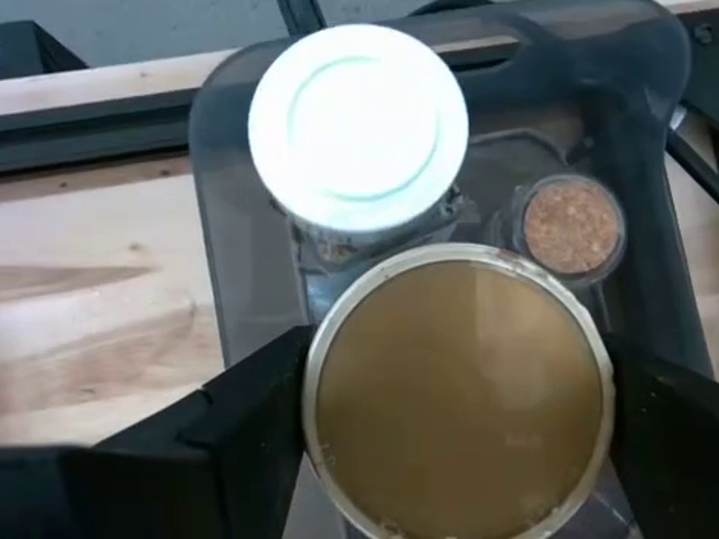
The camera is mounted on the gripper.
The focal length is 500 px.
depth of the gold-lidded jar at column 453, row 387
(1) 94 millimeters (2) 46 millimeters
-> 1
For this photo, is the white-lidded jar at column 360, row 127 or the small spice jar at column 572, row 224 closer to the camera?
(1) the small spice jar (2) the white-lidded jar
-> 2
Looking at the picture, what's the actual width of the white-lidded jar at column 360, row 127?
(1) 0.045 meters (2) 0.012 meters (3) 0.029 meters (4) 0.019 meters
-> 1
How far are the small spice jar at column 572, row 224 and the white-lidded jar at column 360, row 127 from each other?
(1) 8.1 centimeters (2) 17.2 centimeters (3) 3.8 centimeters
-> 1
